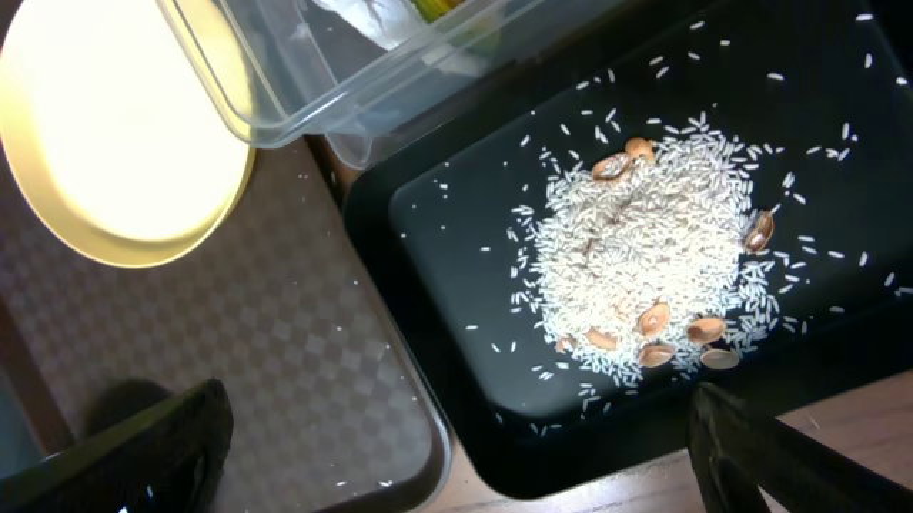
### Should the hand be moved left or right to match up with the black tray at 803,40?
right

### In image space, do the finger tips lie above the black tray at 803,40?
no

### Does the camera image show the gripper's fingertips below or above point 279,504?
above

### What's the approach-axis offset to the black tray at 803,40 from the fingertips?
approx. 16.3 cm

